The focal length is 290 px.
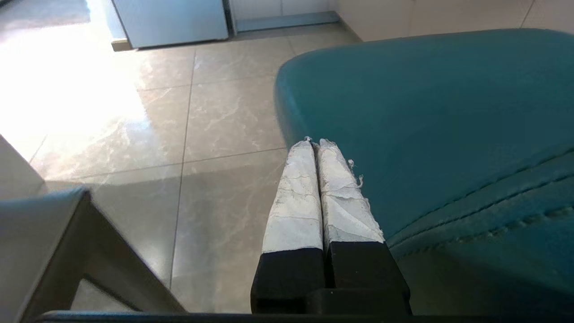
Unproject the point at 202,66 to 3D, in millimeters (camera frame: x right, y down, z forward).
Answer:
(-510, -581, 1695)

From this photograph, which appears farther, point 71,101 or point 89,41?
point 89,41

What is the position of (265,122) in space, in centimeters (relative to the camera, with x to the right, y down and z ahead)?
(-10.5, -19.1, 130.2)

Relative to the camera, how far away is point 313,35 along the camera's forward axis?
6.585 ft

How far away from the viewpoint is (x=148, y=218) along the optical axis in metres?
0.925

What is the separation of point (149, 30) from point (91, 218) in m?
1.748

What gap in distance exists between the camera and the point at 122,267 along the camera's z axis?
34.4 centimetres

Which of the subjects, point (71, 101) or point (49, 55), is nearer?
point (71, 101)

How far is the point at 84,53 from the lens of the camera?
1.804 metres

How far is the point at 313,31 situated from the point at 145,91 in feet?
3.988

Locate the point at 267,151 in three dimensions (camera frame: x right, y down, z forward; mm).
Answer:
(-85, -57, 1162)

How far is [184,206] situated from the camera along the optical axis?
0.965 meters

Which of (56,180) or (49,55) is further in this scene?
(49,55)

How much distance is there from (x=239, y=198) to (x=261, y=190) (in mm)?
80

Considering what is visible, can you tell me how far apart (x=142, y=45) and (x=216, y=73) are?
20.91 inches

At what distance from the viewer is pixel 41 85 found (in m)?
1.517

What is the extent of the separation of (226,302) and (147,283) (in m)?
0.399

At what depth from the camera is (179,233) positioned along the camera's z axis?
2.918 feet

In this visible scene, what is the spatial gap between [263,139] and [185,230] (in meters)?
0.498

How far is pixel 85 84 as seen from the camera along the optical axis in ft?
5.037

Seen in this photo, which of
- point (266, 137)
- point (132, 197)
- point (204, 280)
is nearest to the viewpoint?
point (204, 280)

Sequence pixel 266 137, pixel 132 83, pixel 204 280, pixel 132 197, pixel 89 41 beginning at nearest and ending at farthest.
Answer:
pixel 204 280, pixel 132 197, pixel 266 137, pixel 132 83, pixel 89 41

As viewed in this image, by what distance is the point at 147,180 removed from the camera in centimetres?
104.5
